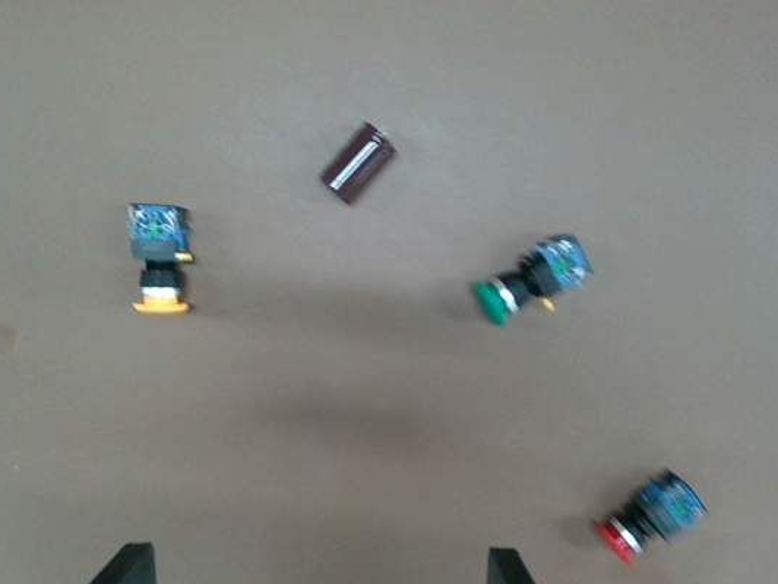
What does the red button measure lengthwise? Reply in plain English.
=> The physical length of the red button comes to roughly 7.8 centimetres.
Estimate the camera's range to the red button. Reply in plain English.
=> The z-distance from the camera to the red button is 44.9 centimetres.
